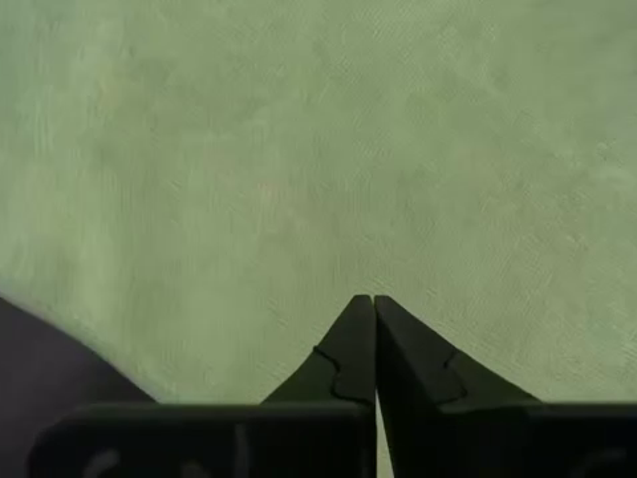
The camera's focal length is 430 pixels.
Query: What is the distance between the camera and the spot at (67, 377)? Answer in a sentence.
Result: The camera is separated from the spot at (67, 377) by 0.137 metres.
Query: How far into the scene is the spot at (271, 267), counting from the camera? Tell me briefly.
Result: The spot at (271, 267) sits 0.147 metres from the camera.
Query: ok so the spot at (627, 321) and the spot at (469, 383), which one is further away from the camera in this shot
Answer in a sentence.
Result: Of the spot at (627, 321) and the spot at (469, 383), the more remote from the camera is the spot at (627, 321).
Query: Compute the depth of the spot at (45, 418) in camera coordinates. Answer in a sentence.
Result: From where the picture was taken, the spot at (45, 418) is about 0.136 metres away.
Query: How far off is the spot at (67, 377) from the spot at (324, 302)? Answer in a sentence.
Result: The distance from the spot at (324, 302) to the spot at (67, 377) is 0.085 metres.
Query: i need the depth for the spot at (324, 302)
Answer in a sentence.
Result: By my estimate, the spot at (324, 302) is 0.150 metres from the camera.
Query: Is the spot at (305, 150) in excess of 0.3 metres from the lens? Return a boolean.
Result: false
